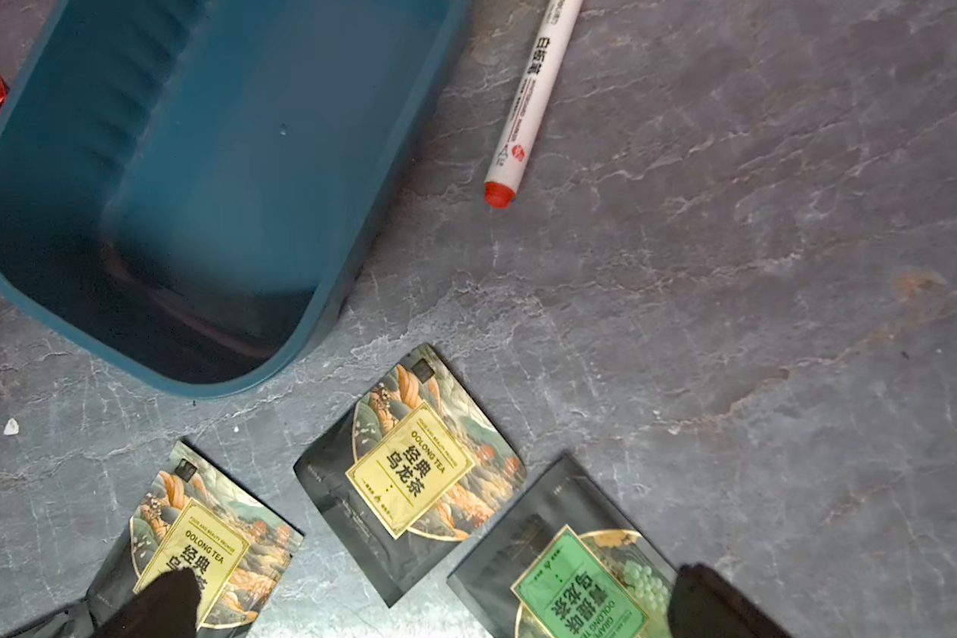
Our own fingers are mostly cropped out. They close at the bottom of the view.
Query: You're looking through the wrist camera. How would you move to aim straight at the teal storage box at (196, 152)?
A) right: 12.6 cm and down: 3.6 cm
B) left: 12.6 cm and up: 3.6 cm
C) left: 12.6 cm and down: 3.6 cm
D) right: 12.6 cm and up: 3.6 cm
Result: B)
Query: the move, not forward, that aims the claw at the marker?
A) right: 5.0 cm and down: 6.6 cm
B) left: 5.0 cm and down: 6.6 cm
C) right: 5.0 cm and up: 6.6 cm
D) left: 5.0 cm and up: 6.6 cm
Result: C)
